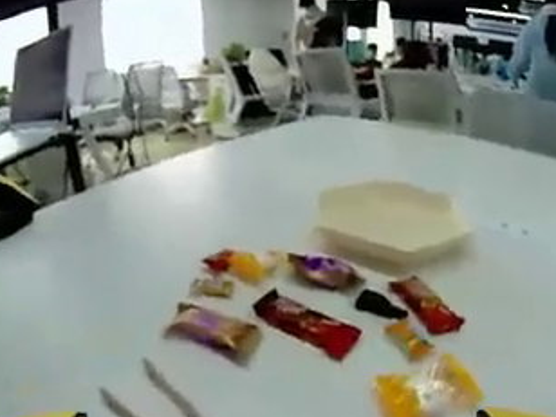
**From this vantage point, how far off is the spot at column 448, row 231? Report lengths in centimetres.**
45.2 cm

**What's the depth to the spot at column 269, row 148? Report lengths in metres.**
0.883 m

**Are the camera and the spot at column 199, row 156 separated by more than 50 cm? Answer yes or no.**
yes

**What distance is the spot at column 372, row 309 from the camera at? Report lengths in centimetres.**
33.6 cm

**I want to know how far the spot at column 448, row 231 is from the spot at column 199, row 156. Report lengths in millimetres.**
581 mm

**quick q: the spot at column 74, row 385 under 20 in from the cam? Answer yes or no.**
yes

